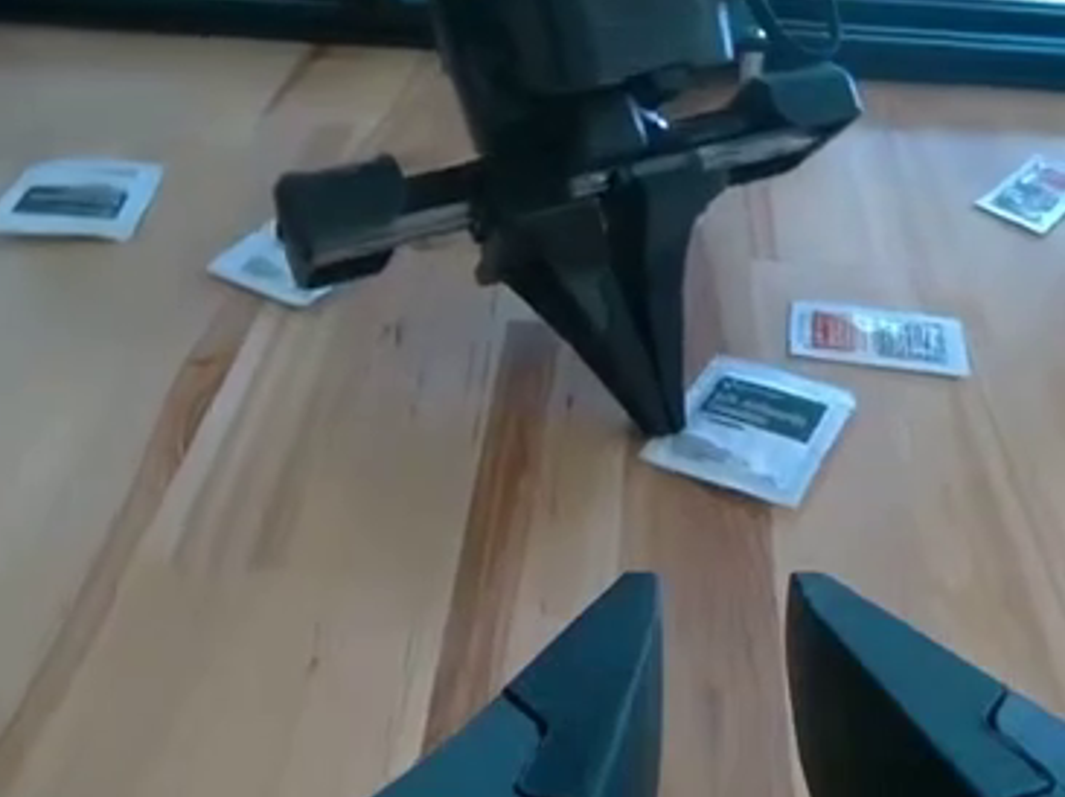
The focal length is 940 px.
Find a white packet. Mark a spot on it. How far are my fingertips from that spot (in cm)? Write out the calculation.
Where the fingertips would meet: pixel (729, 607), depth ≈ 10.9 cm
White packet: pixel (766, 417), depth ≈ 30.6 cm
Forward = object depth - fingertip depth = 30.6 - 10.9 = 19.7 cm
Right of the fingertips ≈ 3.1 cm
Down from the fingertips ≈ -2.8 cm
Distance = √(forward² + right² + down²) = √(19.7² + 3.1² + (-2.8)²) = 20.1 cm
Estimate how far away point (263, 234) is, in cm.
36.1
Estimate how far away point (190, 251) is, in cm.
35.3
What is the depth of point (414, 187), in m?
0.277
